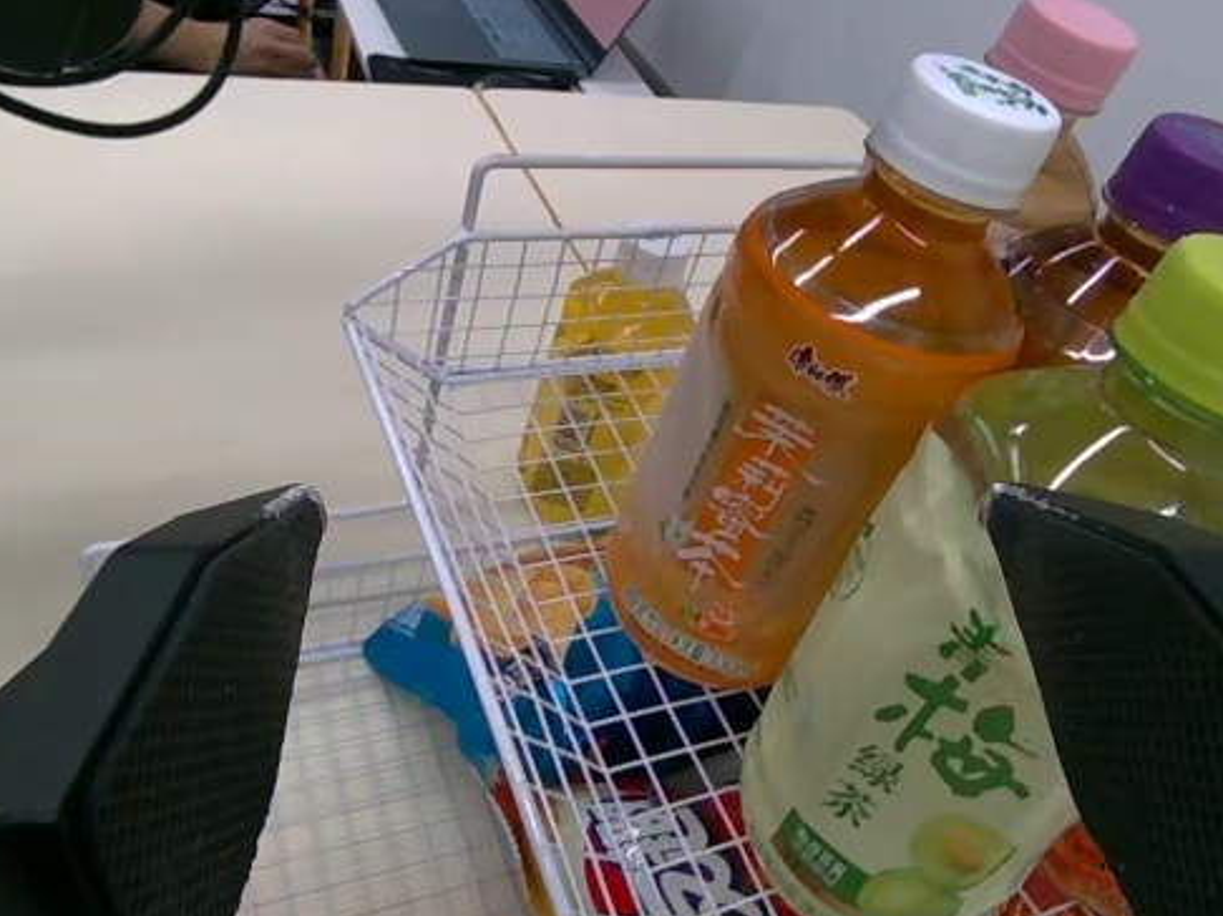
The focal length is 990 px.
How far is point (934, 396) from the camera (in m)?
0.203
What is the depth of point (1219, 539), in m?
0.079
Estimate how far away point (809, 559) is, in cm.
23.4
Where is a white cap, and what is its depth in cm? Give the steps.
Pixel: (970, 132)
Endpoints: (899, 93), (1037, 172)
Span in pixels = √((1037 - 899)² + (172 - 93)²) = 159 px
Physical span ≈ 3.1 cm
Distance from the camera = focal length × physical span / span in pixels = 990 × 3.1 / 159 = 19.3 cm
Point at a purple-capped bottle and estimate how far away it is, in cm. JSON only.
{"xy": [1194, 174], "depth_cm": 20.3}
